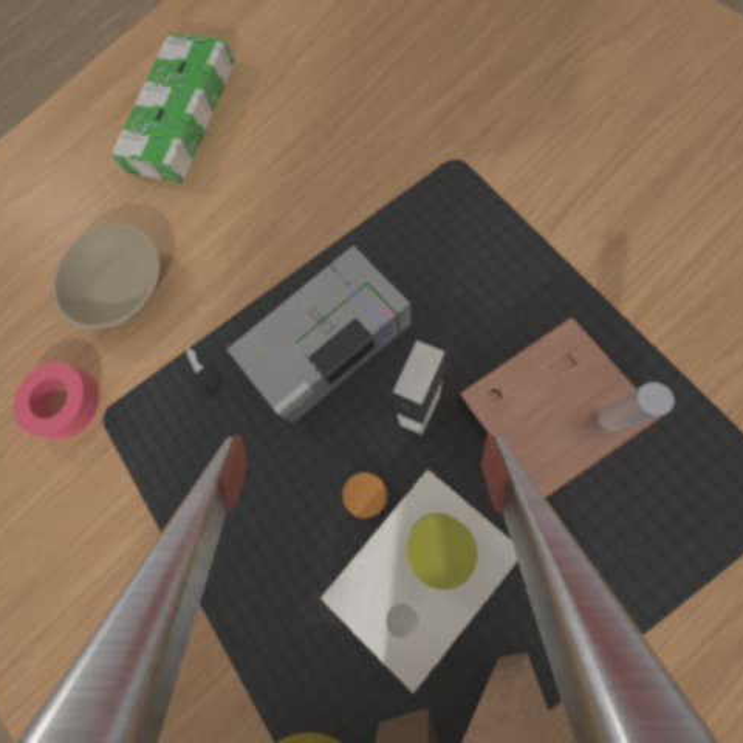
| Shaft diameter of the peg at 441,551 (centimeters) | 3.6 |
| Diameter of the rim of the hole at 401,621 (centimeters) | 1.9 |
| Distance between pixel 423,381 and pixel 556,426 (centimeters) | 10.8 |
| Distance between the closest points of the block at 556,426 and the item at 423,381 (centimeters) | 1.3 |
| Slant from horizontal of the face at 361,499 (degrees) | 0 |
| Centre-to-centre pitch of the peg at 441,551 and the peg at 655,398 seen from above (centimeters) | 12.9 |
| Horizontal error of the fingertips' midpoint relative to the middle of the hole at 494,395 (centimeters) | 8.2 |
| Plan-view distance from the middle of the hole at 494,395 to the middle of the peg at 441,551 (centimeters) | 9.7 |
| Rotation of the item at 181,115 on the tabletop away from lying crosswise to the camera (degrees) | 74 |
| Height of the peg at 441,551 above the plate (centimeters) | 4.3 |
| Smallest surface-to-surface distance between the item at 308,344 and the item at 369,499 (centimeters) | 5.9 |
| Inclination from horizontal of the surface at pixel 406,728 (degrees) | 90 |
